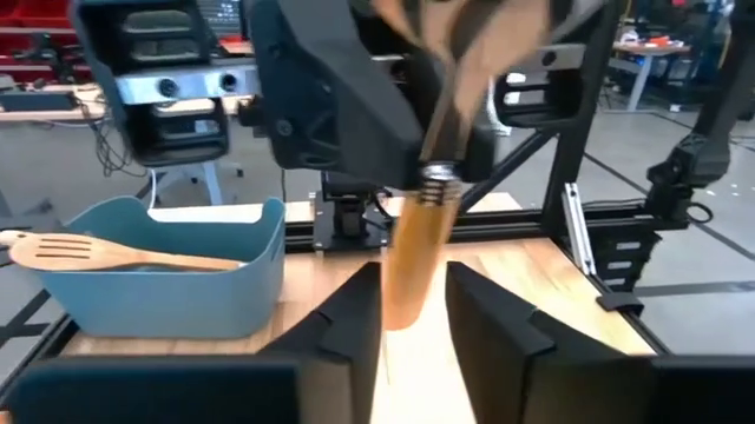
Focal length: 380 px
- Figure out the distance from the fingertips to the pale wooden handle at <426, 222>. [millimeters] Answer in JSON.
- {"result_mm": 24}
